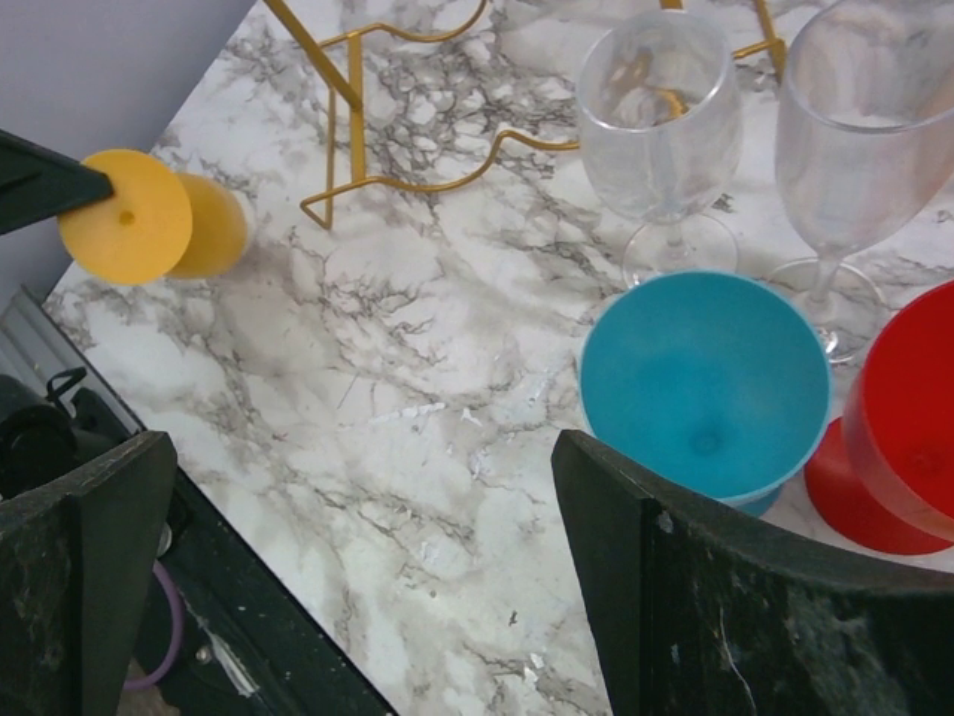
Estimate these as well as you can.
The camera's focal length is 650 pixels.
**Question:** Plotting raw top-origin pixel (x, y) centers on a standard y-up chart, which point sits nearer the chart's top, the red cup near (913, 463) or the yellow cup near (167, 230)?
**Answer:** the red cup

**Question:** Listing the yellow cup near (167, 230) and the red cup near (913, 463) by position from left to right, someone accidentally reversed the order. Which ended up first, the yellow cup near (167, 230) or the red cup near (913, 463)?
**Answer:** the red cup

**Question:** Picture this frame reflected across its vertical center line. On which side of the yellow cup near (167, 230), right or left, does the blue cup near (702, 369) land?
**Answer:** left

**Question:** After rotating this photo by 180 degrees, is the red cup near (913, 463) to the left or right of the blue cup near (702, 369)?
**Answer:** left

